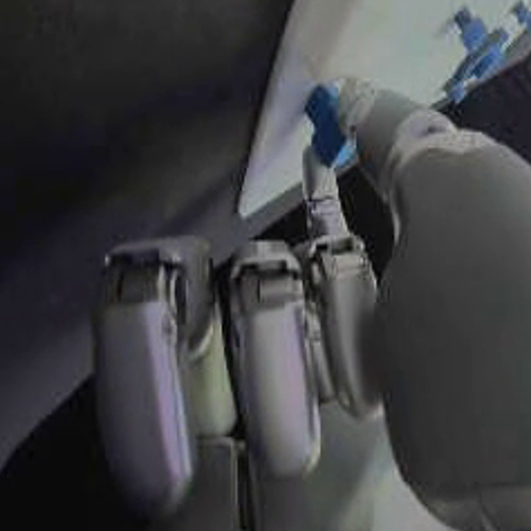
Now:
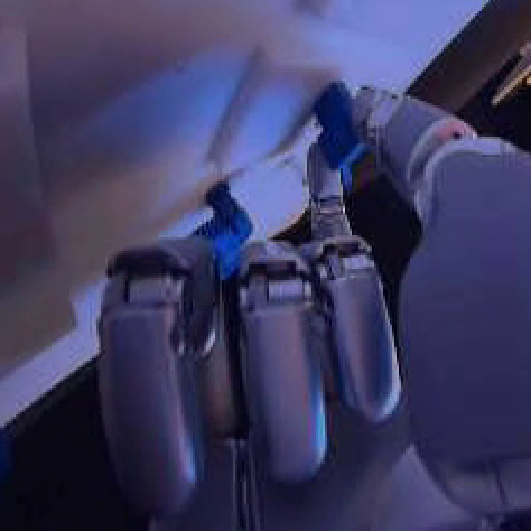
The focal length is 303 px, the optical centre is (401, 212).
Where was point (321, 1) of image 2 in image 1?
out of view
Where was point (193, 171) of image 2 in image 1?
out of view
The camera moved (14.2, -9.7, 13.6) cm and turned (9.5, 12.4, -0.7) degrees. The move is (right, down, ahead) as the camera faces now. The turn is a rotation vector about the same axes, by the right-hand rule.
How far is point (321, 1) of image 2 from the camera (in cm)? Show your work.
In image 1: out of view, so can't triangulate
Depth ≈ 8.4 cm
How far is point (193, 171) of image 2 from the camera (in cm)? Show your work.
In image 1: out of view, so can't triangulate
Depth ≈ 10.7 cm
